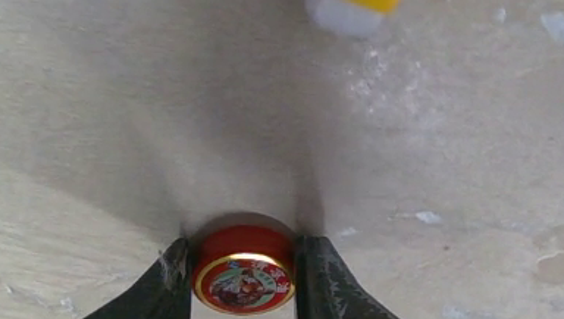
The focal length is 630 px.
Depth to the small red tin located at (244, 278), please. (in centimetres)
14.4
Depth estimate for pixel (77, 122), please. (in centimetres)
12.4
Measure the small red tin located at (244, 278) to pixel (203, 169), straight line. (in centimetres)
2.8
